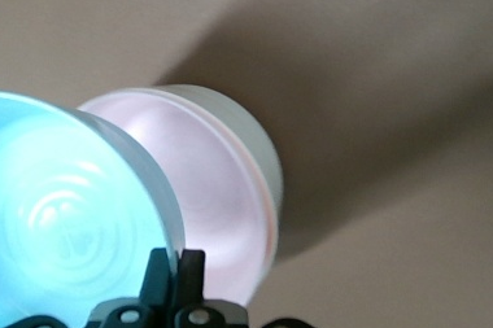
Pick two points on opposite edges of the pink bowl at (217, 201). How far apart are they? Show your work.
True size ≈ 10.4 cm
Edges: (151, 88), (271, 264)
Size in the image = sqrt((271 - 151)^2 + (264 - 88)^2) = 213 px
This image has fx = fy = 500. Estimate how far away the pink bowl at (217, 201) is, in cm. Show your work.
Depth = focal length * true size / size in the image = 500 * 10.4 / 213 = 24.4 cm
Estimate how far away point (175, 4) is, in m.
0.260
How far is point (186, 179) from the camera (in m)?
0.271
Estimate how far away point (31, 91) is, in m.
0.324
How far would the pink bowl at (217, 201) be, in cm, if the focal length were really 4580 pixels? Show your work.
Depth = focal length * true size / size in the image = 4580 * 10.4 / 213 = 223.6 cm
